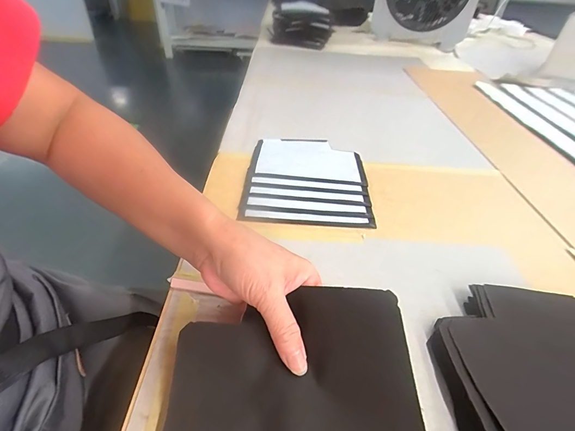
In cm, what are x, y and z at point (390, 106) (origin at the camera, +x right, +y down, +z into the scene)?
(26.6, -28.1, 83.3)

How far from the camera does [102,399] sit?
0.334 m

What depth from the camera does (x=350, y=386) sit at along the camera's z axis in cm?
22.6

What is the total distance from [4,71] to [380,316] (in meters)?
0.330

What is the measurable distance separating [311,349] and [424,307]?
0.136m

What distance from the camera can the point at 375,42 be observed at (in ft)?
3.691

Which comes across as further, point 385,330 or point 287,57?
point 287,57

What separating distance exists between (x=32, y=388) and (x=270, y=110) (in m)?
1.082

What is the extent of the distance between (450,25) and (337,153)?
66.0 cm

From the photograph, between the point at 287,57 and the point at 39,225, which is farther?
the point at 287,57

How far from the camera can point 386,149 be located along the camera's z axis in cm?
94.5

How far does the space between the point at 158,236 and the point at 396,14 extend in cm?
124.2

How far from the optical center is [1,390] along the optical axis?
0.234 metres

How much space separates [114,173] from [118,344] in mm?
204

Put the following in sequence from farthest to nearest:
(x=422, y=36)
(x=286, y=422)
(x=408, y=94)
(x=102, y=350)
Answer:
(x=422, y=36), (x=408, y=94), (x=102, y=350), (x=286, y=422)

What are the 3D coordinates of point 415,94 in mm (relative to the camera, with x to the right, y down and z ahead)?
(287, -273, 728)

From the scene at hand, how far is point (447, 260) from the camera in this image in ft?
1.174

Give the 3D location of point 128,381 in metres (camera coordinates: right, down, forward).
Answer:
(-0.173, 0.180, 0.351)

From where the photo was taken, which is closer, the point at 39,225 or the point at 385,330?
the point at 385,330

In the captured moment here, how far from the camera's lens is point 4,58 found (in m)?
0.236

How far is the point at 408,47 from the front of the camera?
1.029 m

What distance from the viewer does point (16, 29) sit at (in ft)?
0.794

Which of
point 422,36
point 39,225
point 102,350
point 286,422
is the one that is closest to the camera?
point 286,422
